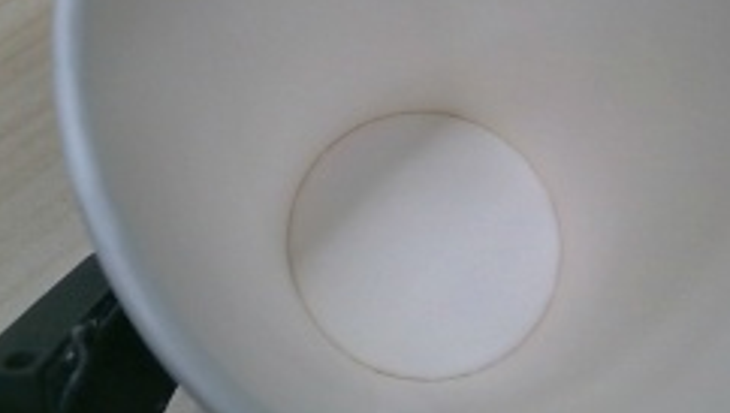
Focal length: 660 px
<question>Is point (x=318, y=327) or point (x=656, y=7) the nearer one?</question>
<answer>point (x=656, y=7)</answer>
<question>How far does the camera sit from point (x=254, y=287)? Report lengths in inches. Roughly is fine.</question>
<answer>4</answer>
<question>Camera distance of point (x=402, y=206)? Report lengths in inches. Roughly is fine.</question>
<answer>6</answer>
<question>Tell me how far it is between point (x=490, y=263) and point (x=686, y=296). Report lengths in inches. Roughly is fine.</question>
<answer>2</answer>
<question>How far from the camera would you say point (x=490, y=263) is? Report lengths in inches. Roughly is fine.</question>
<answer>5</answer>
